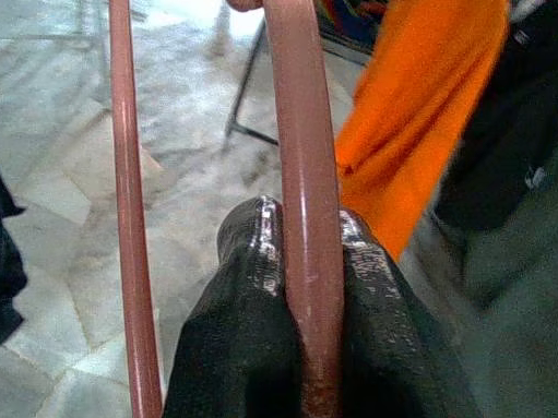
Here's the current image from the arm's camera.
| pixel (x=105, y=205) or pixel (x=134, y=344) in front | Pixel (x=134, y=344) |
| depth to pixel (x=244, y=186) | 1058 mm |
| excess range of pixel (x=76, y=150) relative to pixel (x=202, y=305) | 925 mm |
| camera-to-pixel (x=262, y=177) distance | 1096 mm |
